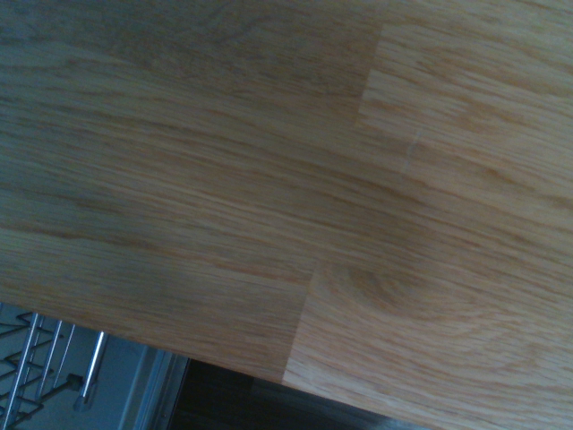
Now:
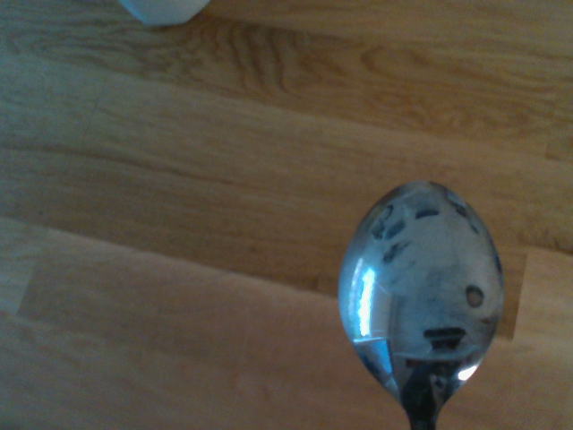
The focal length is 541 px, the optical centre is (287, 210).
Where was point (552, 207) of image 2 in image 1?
out of view
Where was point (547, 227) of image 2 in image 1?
out of view
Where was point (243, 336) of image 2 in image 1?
out of view
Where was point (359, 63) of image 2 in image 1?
out of view
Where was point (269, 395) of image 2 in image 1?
out of view
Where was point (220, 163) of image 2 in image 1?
out of view
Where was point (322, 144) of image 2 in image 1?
out of view
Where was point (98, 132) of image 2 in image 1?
out of view
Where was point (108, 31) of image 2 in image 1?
out of view
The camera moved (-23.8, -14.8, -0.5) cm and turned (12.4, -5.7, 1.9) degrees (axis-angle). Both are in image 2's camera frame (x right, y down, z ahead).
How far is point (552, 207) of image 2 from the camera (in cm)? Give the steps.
Match in image 1: out of view, so can't triangulate
Estimated depth ≈ 28.4 cm
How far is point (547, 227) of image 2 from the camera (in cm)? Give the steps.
Match in image 1: out of view, so can't triangulate
Estimated depth ≈ 28.2 cm
